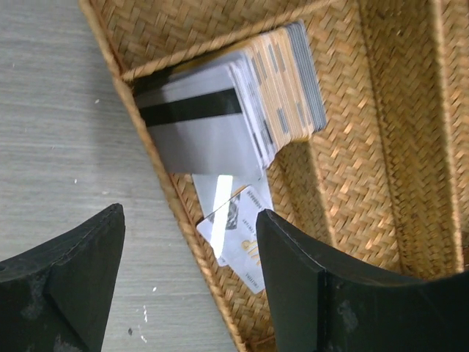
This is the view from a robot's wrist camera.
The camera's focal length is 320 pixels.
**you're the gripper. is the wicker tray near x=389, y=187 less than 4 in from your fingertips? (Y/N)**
N

